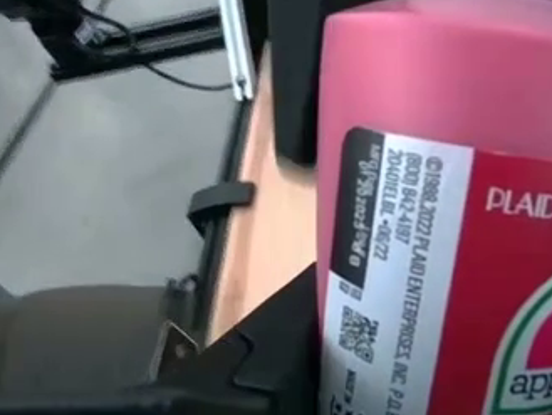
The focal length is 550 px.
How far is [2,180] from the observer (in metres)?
2.174

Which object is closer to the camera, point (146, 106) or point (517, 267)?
point (517, 267)

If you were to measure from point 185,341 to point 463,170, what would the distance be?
1.128 ft

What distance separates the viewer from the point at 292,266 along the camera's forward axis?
43.1 cm

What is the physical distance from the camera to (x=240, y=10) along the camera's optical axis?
23.63 inches

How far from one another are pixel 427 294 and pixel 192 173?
5.910 feet

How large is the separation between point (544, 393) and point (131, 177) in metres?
1.935

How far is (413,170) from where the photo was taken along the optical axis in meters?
0.064

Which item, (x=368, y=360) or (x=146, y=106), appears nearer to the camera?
(x=368, y=360)

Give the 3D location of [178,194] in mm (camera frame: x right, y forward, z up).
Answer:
(-297, 1798, 44)

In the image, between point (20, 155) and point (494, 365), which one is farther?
point (20, 155)

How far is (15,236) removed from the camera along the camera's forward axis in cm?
192.4

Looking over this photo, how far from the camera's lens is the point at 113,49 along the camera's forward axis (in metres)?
0.730

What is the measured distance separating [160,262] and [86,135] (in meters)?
0.818

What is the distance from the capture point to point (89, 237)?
1796mm

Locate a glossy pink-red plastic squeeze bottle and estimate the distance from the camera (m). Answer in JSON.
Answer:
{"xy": [482, 207], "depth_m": 0.061}

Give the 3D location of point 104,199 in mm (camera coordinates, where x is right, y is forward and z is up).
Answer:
(-546, 1901, 29)

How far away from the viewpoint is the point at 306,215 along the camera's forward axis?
18.13 inches
